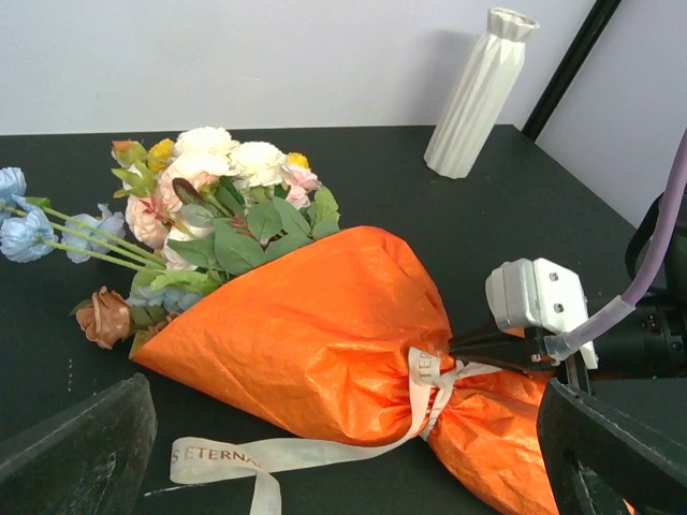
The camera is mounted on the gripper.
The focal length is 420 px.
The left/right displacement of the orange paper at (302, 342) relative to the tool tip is 3.7 cm left.
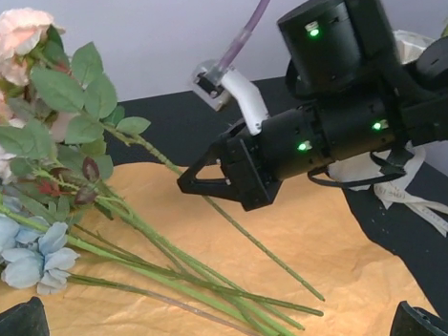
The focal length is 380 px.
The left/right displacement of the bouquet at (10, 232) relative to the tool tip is 21.5 cm left.
